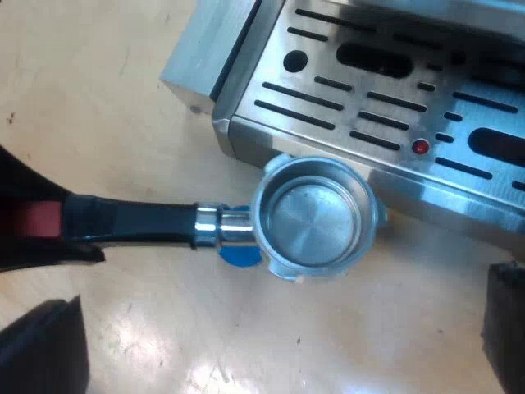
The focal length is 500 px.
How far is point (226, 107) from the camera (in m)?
0.393
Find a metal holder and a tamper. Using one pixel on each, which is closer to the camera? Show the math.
Metal holder: pixel (316, 217), depth: about 25.1 cm
Tamper: pixel (238, 256), depth: about 40.2 cm
Compare the depths: 25.1 < 40.2
Closer: metal holder
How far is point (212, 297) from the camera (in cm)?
41.6
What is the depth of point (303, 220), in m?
0.252
